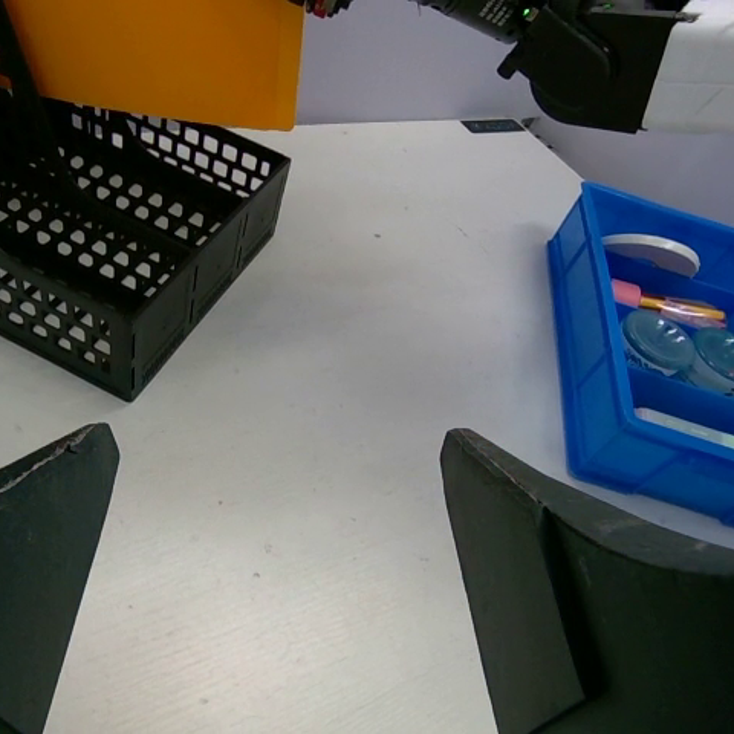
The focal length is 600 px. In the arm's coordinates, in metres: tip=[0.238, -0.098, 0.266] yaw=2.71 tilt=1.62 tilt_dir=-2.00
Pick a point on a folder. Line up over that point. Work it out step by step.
Folder: pixel (214, 61)
Where the gripper would land: (189, 700)
Error right in the picture ~ -0.042 m (as if seen from straight overhead; perspective puts the point's pixel right of the landing spot)
Error up in the picture ~ 0.311 m
Picture right, in the arm's axes = (cos(yaw), sin(yaw)) = (cos(2.71), sin(2.71)) = (-0.908, 0.418)
Picture up, in the arm's axes = (-sin(yaw), cos(yaw)) = (-0.418, -0.908)
Move = error right * picture right + error up * picture up = -0.042 * (-0.908, 0.418) + 0.311 * (-0.418, -0.908) = (-0.092, -0.300) m
New position = tip + move = (0.238, -0.098) + (-0.092, -0.300) = (0.146, -0.398) m
Distance to move = sqrt((-0.092)**2 + (-0.300)**2) = 0.314 m
Lined up to begin with (within 0.02 m)? 0.314 >= 0.02, so no
